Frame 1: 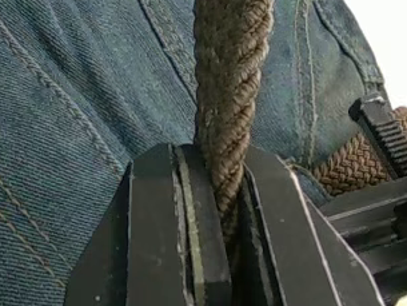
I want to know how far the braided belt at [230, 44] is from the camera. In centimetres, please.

7.5

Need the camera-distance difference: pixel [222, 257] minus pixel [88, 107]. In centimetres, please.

-9.6

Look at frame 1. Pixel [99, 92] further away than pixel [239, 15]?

Yes

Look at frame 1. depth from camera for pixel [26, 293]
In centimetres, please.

13.2

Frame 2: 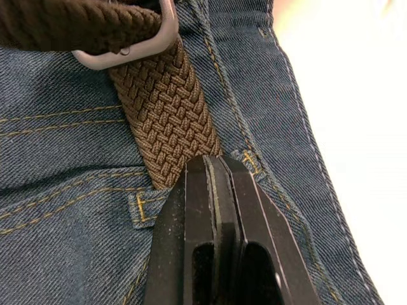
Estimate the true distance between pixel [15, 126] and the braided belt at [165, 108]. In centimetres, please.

5.5

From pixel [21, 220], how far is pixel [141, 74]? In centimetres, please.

6.4

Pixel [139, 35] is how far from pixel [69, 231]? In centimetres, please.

6.8

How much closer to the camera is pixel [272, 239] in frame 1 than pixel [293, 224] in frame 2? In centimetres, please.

2.6

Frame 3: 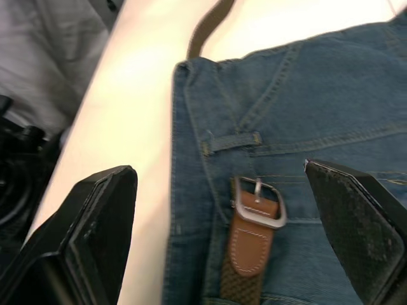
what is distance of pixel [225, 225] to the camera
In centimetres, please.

19.7

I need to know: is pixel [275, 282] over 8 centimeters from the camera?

Yes

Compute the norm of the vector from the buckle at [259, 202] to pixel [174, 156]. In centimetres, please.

9.4

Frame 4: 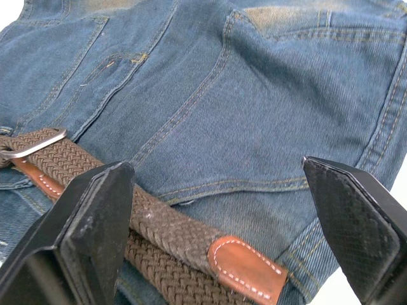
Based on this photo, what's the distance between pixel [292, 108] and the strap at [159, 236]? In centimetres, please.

12.9

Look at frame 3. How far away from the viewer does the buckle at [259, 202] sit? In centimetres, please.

18.8

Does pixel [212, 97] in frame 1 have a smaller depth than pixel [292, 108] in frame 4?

Yes

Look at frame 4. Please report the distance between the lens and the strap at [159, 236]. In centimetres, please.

11.6

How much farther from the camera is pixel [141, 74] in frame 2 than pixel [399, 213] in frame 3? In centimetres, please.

3.0

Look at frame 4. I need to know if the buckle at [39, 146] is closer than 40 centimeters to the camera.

Yes

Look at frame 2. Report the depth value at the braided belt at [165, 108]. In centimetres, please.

9.3

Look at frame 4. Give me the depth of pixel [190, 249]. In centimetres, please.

11.0

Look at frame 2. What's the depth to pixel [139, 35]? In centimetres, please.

7.6

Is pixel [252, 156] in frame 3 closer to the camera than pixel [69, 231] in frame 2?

No

